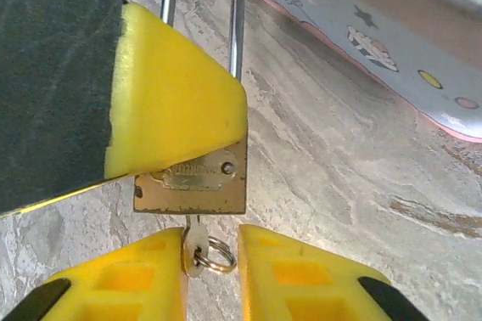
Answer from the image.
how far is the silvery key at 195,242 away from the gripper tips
0.007 m
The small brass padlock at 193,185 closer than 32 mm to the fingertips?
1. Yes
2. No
1.
